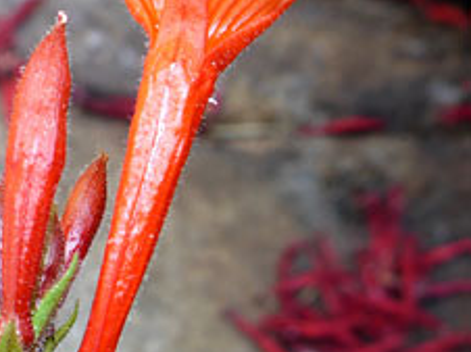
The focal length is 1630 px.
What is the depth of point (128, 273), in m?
0.104
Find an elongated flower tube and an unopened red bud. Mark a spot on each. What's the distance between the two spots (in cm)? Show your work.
Elongated flower tube: pixel (184, 51), depth ≈ 10.3 cm
Unopened red bud: pixel (32, 173), depth ≈ 10.1 cm
Gap in the image plane ≈ 1.2 cm
Depth gap = 10.3 − 10.1 = 0.2 cm
Distance = √(gap in the image plane² + depth gap²) = √(1.2² + 0.2²) = 1.2 cm
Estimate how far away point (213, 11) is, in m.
0.105
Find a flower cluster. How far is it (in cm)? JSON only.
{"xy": [30, 298], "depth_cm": 10.1}
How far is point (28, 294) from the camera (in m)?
0.101
